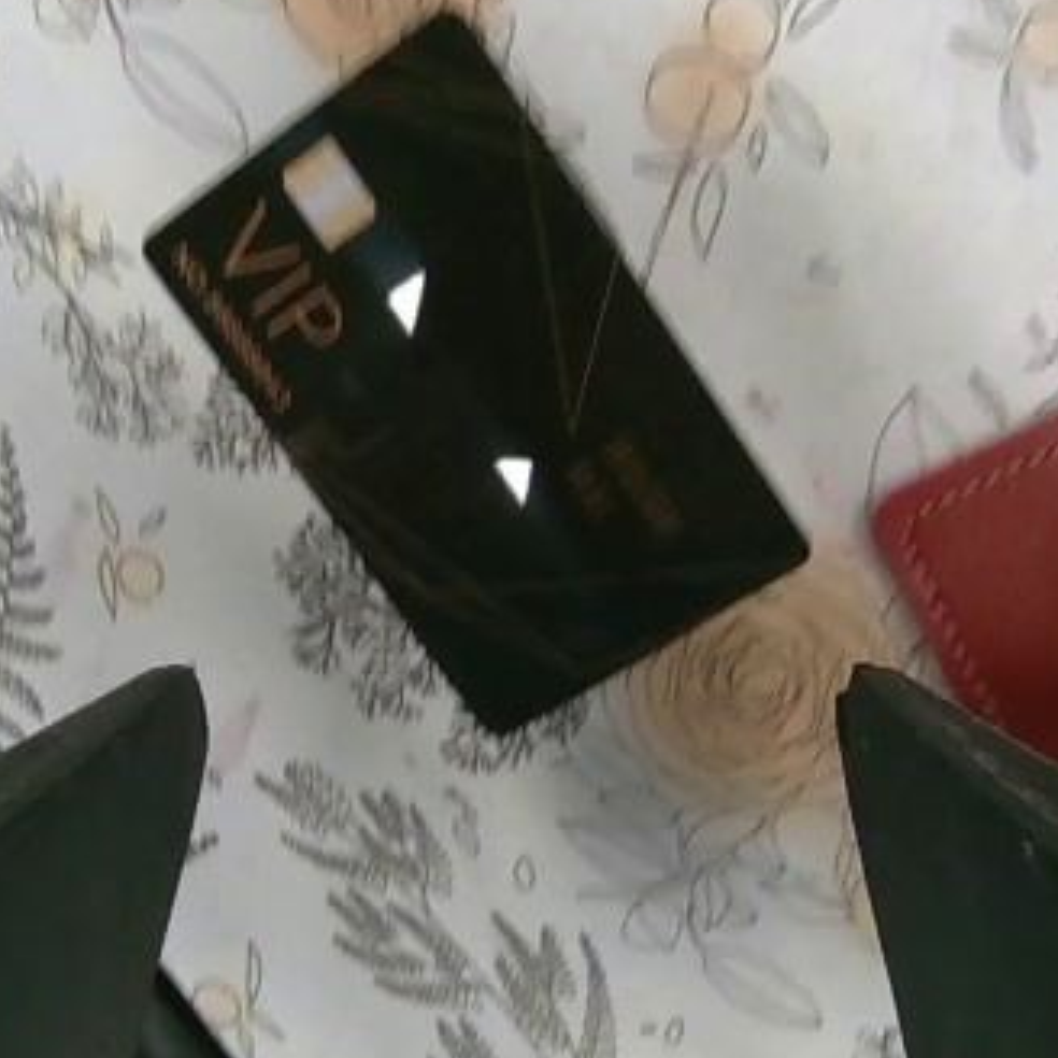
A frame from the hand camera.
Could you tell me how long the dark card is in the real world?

It measures roughly 8.4 cm.

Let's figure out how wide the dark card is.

It's about 5.2 cm across.

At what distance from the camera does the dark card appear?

Close to 16.6 cm.

